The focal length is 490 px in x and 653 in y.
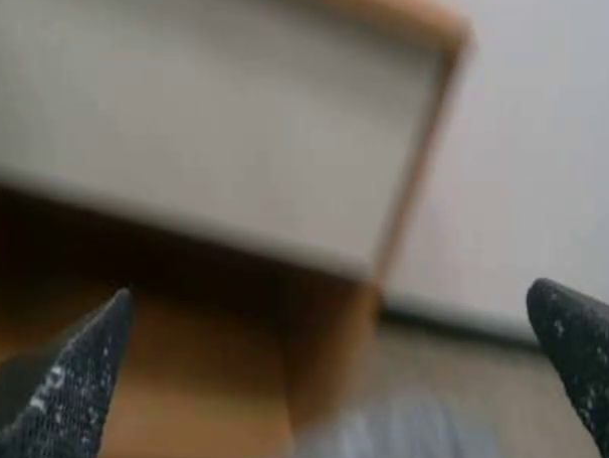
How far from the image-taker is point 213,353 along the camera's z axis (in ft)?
1.960

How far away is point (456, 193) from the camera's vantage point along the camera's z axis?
2.545ft

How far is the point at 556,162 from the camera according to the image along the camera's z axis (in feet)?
2.525

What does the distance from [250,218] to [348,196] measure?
77 mm

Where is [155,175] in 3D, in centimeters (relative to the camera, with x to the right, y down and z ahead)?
(-11.0, -2.9, 35.7)

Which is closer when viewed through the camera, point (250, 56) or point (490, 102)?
point (250, 56)

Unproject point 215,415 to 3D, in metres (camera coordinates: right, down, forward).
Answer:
(-0.100, 0.156, 0.536)

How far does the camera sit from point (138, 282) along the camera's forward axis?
24.74 inches

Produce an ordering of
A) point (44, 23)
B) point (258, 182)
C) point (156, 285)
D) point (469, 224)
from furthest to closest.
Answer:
1. point (469, 224)
2. point (156, 285)
3. point (258, 182)
4. point (44, 23)

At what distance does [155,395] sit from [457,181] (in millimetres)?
505

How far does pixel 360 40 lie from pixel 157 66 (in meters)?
0.137

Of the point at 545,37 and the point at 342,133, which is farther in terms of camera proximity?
the point at 545,37

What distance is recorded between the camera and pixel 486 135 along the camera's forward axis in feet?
2.425

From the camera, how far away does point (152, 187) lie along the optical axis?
14.15 inches

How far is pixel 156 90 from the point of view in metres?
0.333

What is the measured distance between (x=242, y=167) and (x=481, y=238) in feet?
1.844

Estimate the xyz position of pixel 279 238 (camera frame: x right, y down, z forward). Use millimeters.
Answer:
(-20, 6, 391)

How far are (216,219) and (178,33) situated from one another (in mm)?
107

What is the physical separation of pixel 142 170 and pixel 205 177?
0.046m

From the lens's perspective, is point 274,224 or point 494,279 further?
point 494,279

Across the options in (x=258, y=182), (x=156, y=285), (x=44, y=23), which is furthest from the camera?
(x=156, y=285)

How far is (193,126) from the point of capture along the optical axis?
348mm

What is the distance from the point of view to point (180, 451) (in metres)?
0.492
